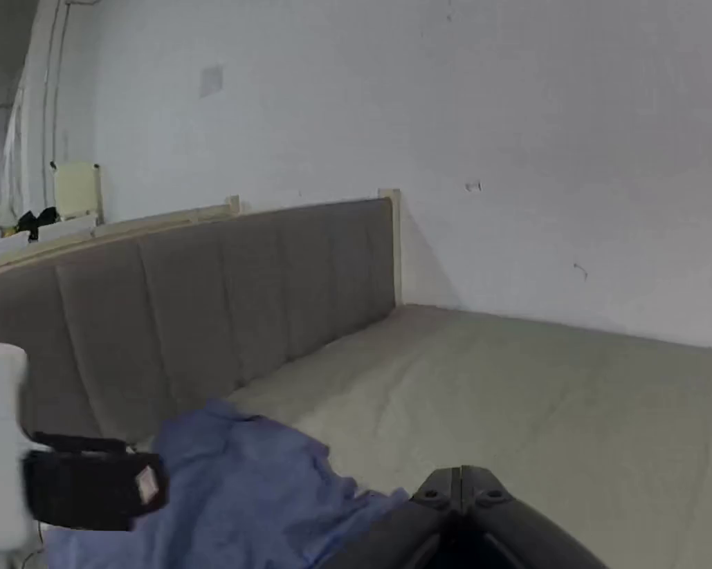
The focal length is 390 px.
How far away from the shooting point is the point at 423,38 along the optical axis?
1.08 m

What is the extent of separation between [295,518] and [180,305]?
0.44 metres

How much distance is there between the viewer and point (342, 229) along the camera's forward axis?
1044mm

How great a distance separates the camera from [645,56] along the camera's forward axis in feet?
2.30

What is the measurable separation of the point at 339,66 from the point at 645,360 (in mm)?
1335

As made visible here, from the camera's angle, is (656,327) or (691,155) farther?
(656,327)

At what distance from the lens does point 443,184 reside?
1153 mm

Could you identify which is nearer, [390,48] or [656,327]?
[656,327]

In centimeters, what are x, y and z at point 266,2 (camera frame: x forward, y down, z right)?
(143.8, -121.0, -46.6)

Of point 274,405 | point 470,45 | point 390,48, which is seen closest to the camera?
point 274,405

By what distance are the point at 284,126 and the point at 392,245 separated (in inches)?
27.45

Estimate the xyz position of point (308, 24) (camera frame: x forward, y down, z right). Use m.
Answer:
(1.329, -0.993, -0.237)

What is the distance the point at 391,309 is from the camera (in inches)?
49.70

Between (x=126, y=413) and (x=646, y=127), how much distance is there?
1.29 m

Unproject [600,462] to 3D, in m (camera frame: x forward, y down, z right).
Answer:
(0.453, 0.264, 0.346)

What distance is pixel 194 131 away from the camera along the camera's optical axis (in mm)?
1892

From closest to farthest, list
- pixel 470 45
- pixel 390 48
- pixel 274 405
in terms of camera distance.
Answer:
pixel 274 405 → pixel 470 45 → pixel 390 48

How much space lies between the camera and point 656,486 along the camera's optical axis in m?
0.38

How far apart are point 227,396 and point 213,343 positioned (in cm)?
11.7

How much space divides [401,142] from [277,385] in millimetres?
827

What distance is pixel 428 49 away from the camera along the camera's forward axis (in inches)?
42.36

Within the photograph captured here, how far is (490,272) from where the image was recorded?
3.677 ft

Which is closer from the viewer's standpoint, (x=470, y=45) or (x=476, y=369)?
(x=476, y=369)
